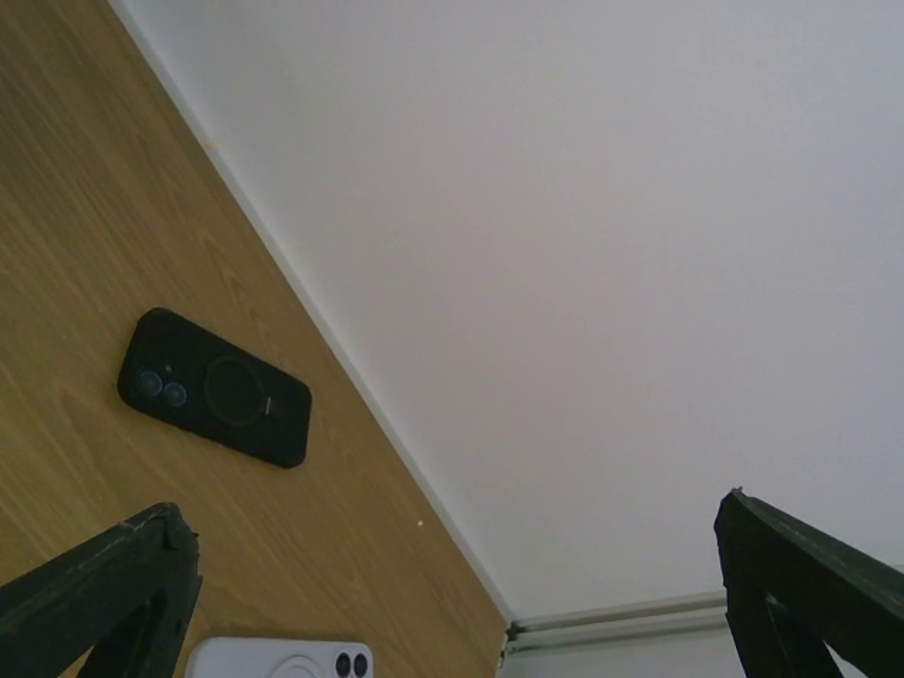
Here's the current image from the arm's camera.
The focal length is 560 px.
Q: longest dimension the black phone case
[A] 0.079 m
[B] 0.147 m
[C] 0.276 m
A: [B] 0.147 m
